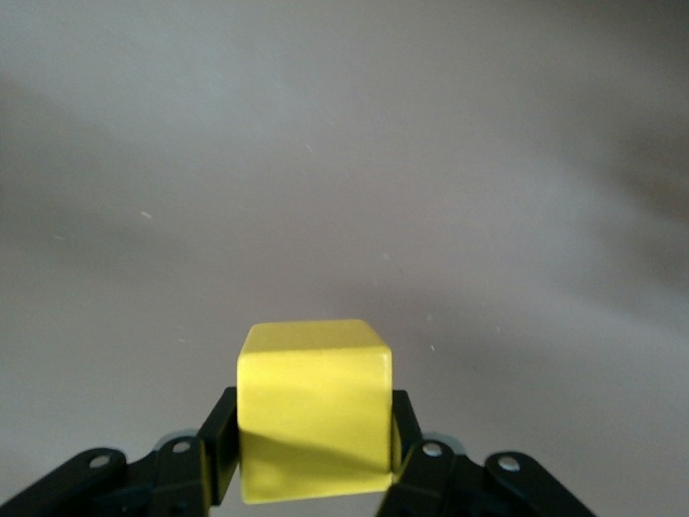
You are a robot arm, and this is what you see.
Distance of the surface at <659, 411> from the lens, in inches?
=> 19.6 inches
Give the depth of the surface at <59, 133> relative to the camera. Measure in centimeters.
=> 44.1 centimeters
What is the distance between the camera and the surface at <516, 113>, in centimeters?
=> 43.5 centimeters
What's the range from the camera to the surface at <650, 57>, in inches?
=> 16.7 inches
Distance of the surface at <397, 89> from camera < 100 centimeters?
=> yep
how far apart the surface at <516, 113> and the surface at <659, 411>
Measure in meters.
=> 0.396 meters
